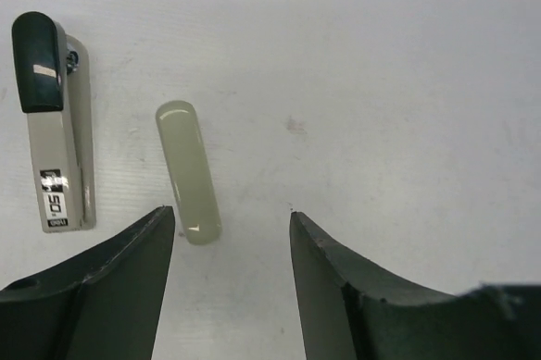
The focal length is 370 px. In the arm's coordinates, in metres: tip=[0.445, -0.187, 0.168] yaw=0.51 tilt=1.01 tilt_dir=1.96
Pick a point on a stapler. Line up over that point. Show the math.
Stapler: pixel (50, 58)
Going straight down, the gripper lands at: (206, 217)
Error right in the picture: about -0.105 m
Error up in the picture: about 0.100 m
Picture right, in the arm's axes = (cos(yaw), sin(yaw)) = (cos(0.51), sin(0.51)) = (0.873, 0.488)
Picture up, in the arm's axes = (-sin(yaw), cos(yaw)) = (-0.488, 0.873)
Move = error right * picture right + error up * picture up = -0.105 * (0.873, 0.488) + 0.100 * (-0.488, 0.873) = (-0.140, 0.036) m
Goal = tip + move = (0.445, -0.187) + (-0.140, 0.036) = (0.305, -0.151) m
Length of the move = sqrt((-0.140)^2 + 0.036^2) = 0.145 m
Already lined up (within 0.02 m)? 0.145 >= 0.02, so no
